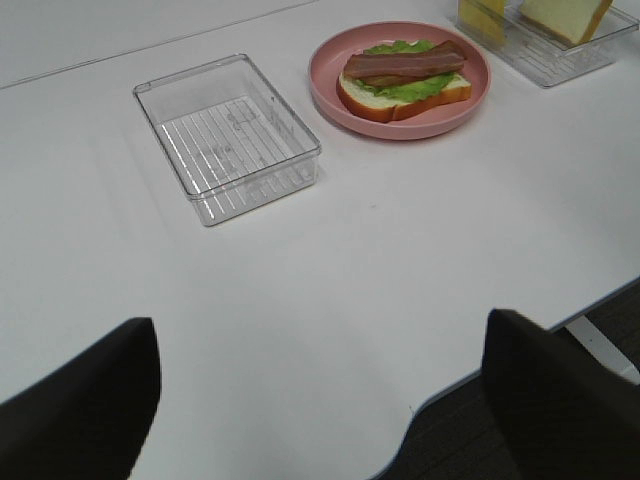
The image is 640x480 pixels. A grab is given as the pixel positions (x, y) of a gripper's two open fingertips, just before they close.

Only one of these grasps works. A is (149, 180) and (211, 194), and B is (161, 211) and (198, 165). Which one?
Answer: B

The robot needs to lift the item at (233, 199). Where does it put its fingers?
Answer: [[252, 117], [291, 101]]

